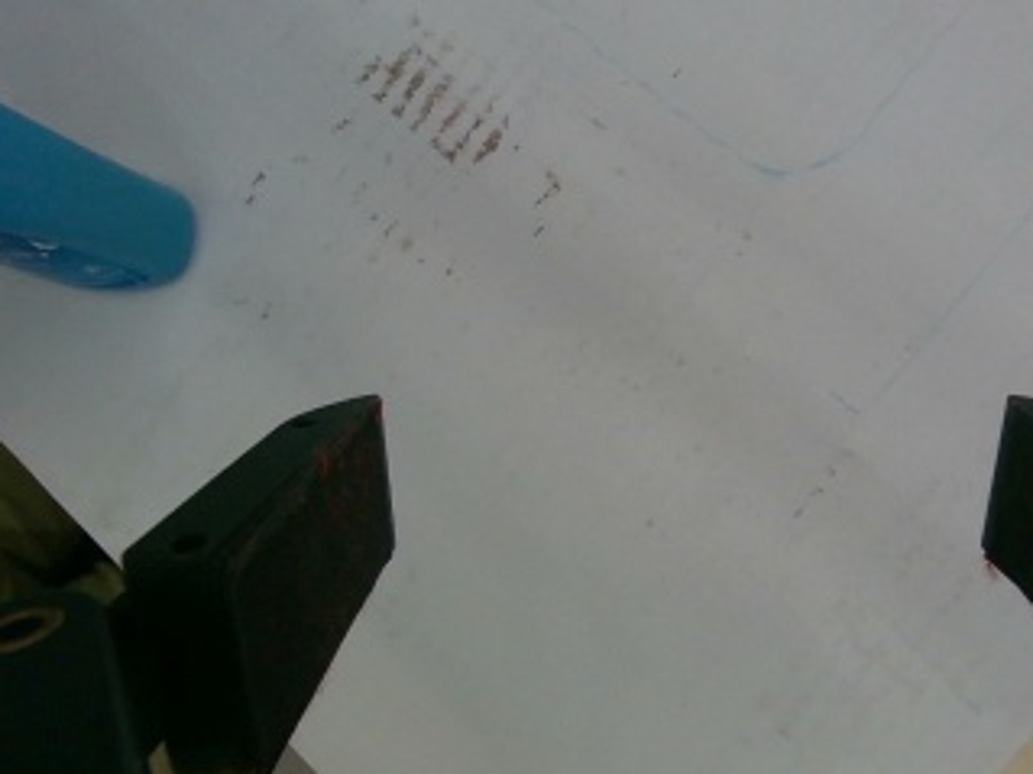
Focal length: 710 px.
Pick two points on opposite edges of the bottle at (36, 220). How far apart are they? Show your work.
Real span: about 5.8 cm
Edges: (13, 268), (76, 143)
Span in pixels = sqrt((76 - 13)^2 + (268 - 143)^2) = 140 px
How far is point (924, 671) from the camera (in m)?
0.280
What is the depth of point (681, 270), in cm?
30.6
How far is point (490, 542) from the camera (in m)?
0.303
